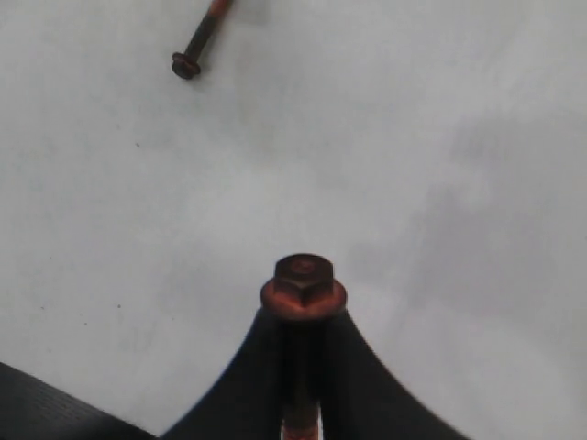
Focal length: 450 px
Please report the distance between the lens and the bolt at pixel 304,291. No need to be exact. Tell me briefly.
Estimated at 10 cm.
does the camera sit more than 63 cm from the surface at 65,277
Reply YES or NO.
NO
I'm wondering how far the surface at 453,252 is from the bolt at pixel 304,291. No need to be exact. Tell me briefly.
Roughly 23 cm in a straight line.
